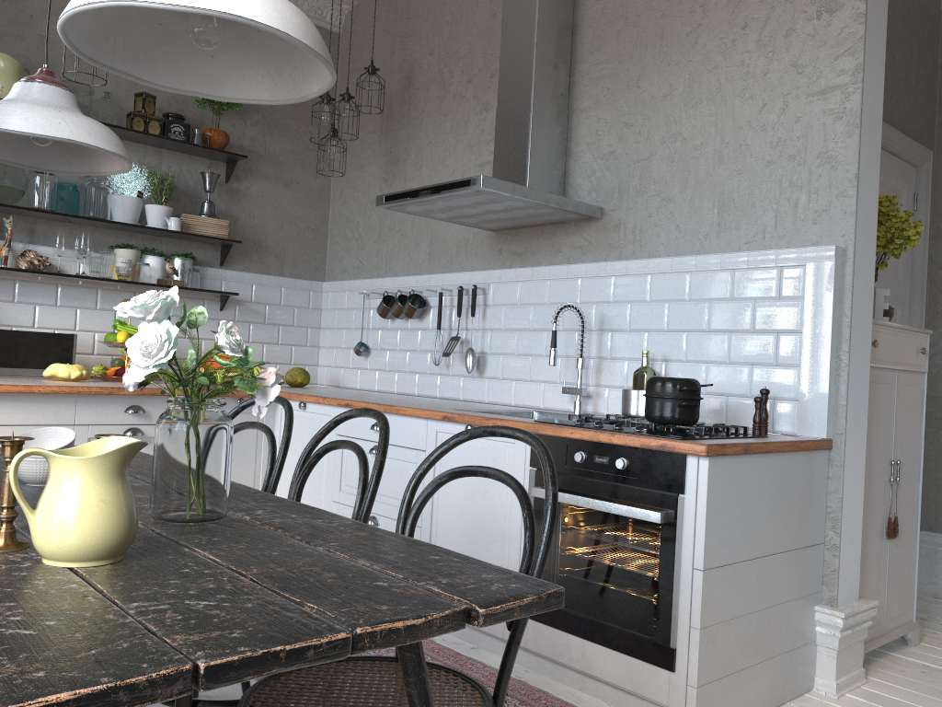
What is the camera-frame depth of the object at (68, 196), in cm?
415.0
